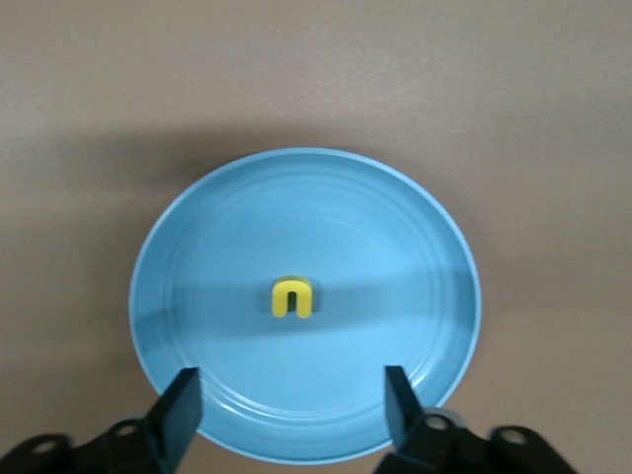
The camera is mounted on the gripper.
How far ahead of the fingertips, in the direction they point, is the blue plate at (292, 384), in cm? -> 7.9cm along the approach axis.
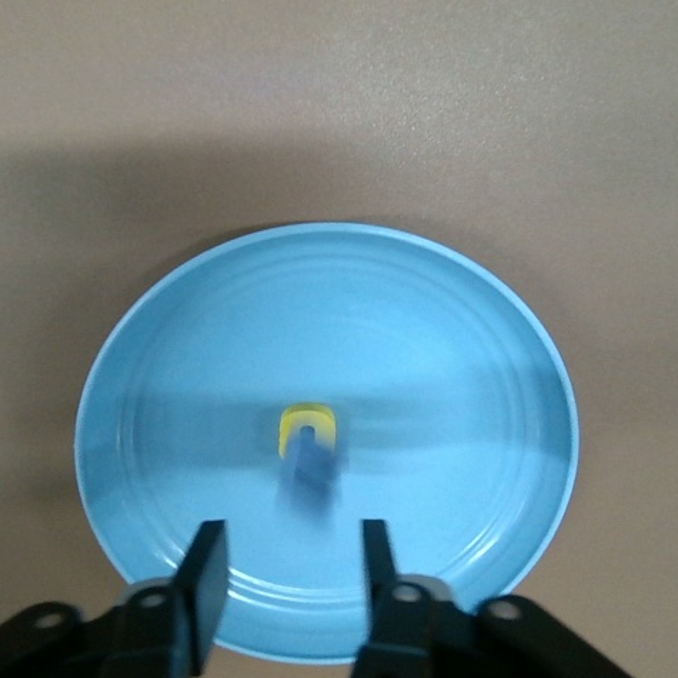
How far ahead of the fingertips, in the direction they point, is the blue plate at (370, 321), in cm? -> 6.3cm along the approach axis.
